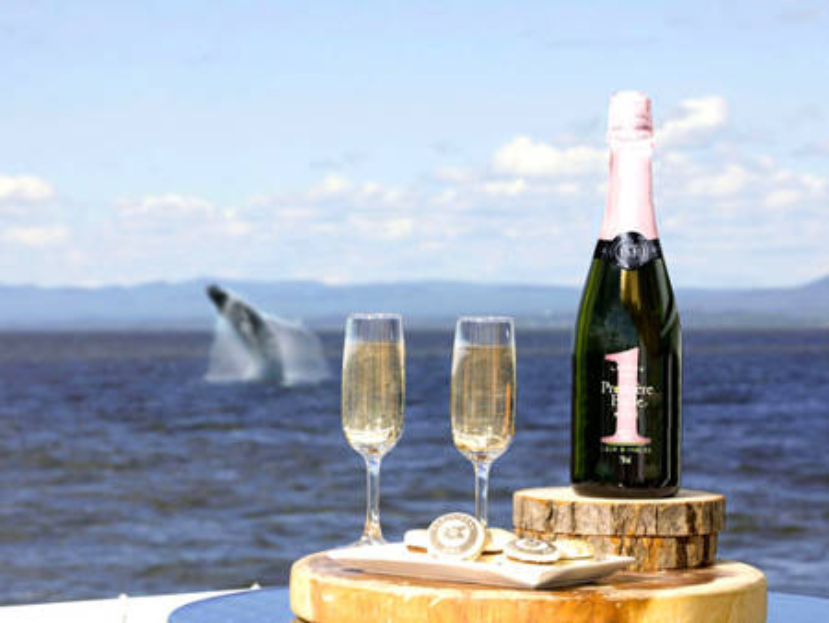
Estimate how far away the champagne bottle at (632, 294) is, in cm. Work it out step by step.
Endpoints: (627, 92), (625, 497)
Actual size: about 31.9 cm
Size in pixels = sqrt((627 - 625)^2 + (497 - 92)^2) = 405 px
Focal length: about 2190 px
Depth = focal length * actual size / size in pixels = 2190 * 31.9 / 405 = 172.5 cm
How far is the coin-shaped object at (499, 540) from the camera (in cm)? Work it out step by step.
Endpoints: (485, 536), (515, 536)
Actual size: about 2.2 cm
Size in pixels = 515 - 485 = 30 px
Depth = focal length * actual size / size in pixels = 2190 * 2.2 / 30 = 160.6 cm
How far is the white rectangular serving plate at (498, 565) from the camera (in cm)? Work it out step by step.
Endpoints: (325, 555), (619, 571)
Actual size: about 21.5 cm
Size in pixels = sqrt((619 - 325)^2 + (571 - 555)^2) = 294 px
Depth = focal length * actual size / size in pixels = 2190 * 21.5 / 294 = 160.2 cm
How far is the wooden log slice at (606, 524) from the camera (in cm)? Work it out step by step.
Endpoints: (511, 520), (724, 527)
Actual size: about 16.4 cm
Size in pixels = sqrt((724 - 511)^2 + (527 - 520)^2) = 213 px
Depth = focal length * actual size / size in pixels = 2190 * 16.4 / 213 = 168.6 cm
